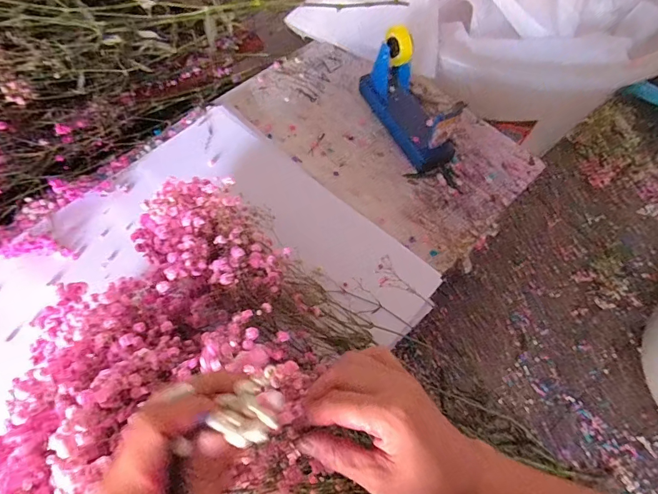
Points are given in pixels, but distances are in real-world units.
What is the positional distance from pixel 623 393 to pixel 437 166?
962 millimetres

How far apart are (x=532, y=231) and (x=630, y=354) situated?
1.491 ft

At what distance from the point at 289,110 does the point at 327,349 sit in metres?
0.45

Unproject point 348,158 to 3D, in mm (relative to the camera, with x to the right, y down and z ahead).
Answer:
(32, -142, 644)

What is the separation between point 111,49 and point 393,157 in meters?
0.46

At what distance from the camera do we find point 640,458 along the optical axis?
1.04 m

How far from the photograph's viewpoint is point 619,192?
4.797 feet

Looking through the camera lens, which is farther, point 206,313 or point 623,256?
point 623,256

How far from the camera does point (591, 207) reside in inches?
56.76

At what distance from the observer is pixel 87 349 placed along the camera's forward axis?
350mm

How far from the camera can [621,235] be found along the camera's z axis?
1.38 metres

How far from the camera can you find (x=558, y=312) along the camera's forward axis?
47.95 inches

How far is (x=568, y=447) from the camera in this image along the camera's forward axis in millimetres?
1034

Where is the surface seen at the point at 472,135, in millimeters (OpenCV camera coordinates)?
(244, -190, 680)

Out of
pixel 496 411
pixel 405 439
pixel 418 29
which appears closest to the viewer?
pixel 405 439

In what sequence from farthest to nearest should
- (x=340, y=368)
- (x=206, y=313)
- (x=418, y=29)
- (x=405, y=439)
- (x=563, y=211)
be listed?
(x=563, y=211) > (x=418, y=29) > (x=206, y=313) > (x=340, y=368) > (x=405, y=439)

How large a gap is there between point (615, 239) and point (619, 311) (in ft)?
0.91

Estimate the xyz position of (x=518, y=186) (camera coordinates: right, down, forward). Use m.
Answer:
(0.303, -0.096, 0.640)

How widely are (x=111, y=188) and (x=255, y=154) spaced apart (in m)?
0.21

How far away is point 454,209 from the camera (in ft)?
2.01

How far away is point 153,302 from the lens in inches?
15.64

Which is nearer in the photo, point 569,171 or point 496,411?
point 496,411

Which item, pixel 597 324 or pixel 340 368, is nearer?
pixel 340 368
